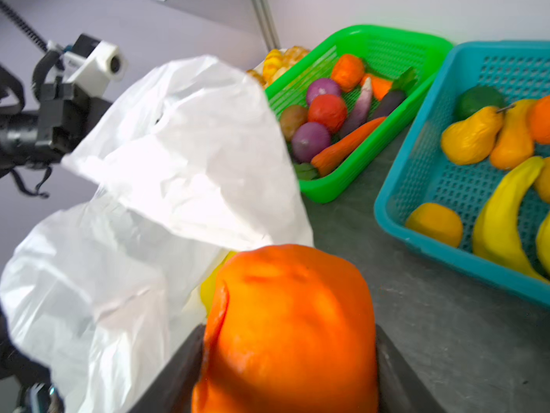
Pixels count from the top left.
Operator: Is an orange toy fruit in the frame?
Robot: Yes
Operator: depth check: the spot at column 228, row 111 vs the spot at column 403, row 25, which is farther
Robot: The spot at column 403, row 25
